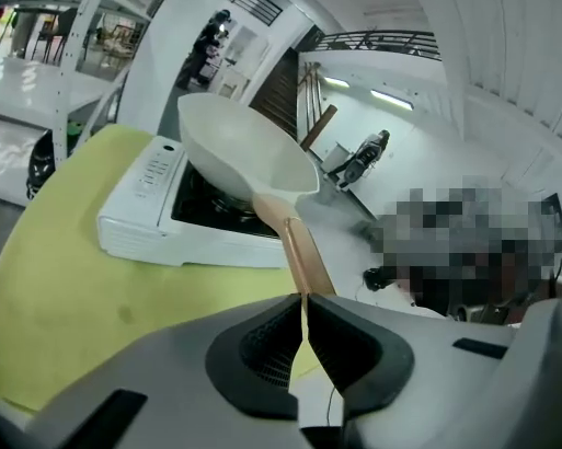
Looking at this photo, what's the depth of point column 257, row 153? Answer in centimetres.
40.2cm
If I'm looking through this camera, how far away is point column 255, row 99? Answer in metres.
2.300m
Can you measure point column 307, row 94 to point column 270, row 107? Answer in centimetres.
129.9cm
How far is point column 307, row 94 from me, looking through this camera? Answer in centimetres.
331.1cm
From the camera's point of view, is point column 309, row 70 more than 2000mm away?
yes
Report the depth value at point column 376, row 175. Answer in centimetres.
303.1cm
